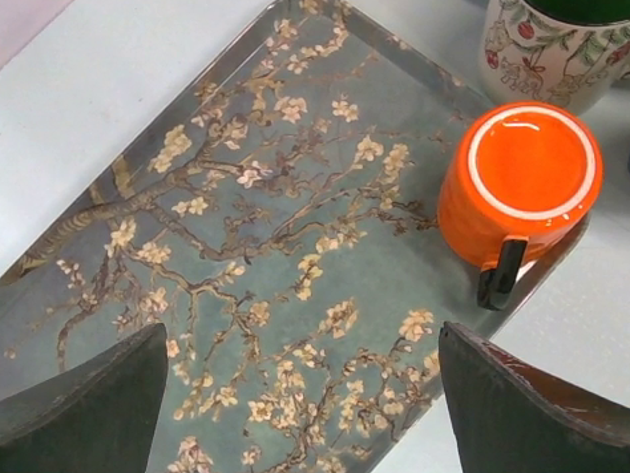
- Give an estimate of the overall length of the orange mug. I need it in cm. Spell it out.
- eleven centimetres
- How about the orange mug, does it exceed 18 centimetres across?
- no
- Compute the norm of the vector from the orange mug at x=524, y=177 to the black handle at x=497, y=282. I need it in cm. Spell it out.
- six centimetres
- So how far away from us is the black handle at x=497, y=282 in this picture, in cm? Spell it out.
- thirty-one centimetres
